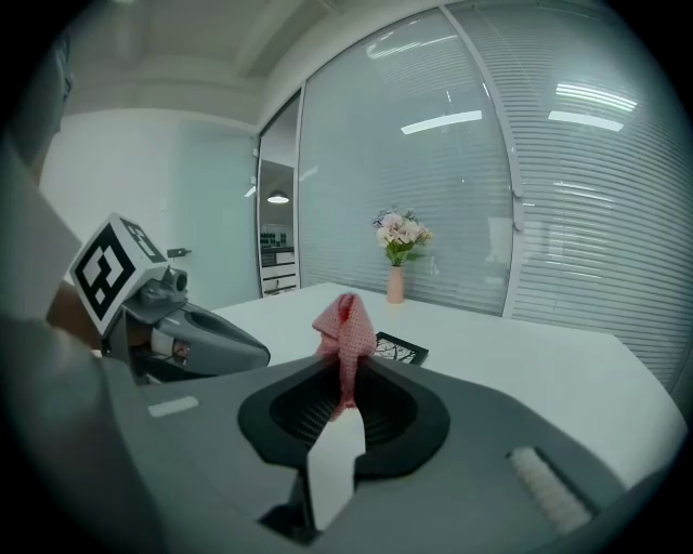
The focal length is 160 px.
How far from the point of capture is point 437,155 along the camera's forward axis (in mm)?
447

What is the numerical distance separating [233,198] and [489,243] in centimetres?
203.1

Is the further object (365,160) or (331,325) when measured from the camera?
(365,160)

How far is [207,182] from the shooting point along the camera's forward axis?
1183mm

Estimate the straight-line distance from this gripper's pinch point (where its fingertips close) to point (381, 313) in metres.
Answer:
0.388

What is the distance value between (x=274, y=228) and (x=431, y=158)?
225.9cm

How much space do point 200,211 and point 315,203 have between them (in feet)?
4.189

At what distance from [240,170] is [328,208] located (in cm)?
143.0

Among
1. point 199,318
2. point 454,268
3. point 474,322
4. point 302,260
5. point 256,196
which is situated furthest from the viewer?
point 256,196

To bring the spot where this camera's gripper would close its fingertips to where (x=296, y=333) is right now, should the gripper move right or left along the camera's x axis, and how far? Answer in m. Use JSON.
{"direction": "left", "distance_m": 0.117}

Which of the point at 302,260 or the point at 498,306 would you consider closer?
the point at 498,306

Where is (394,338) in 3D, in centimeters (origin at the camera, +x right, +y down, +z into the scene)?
(9.5, 13.3, 31.9)

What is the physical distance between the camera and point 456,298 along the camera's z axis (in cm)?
48.9

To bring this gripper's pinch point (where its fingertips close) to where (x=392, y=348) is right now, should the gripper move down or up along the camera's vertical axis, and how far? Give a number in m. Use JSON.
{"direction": "down", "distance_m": 0.090}

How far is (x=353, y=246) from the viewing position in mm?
753

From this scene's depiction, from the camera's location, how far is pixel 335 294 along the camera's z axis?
647 millimetres

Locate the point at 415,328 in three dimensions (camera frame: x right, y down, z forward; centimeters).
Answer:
(16.5, 13.5, 37.8)

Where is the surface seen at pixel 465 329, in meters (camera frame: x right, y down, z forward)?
(0.293, 0.140, 0.350)

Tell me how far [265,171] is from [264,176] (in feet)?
0.236

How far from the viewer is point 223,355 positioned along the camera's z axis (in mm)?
105

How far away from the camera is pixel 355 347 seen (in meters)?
0.100

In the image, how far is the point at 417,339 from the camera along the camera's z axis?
1.084 feet

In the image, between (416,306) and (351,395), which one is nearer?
(351,395)

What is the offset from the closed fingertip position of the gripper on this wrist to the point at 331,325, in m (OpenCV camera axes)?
(-0.005, -0.017, 0.006)

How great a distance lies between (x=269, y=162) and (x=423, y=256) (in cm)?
210.3

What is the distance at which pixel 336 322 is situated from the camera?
0.112 m

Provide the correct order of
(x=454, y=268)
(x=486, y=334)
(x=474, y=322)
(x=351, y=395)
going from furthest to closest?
(x=454, y=268) → (x=474, y=322) → (x=486, y=334) → (x=351, y=395)
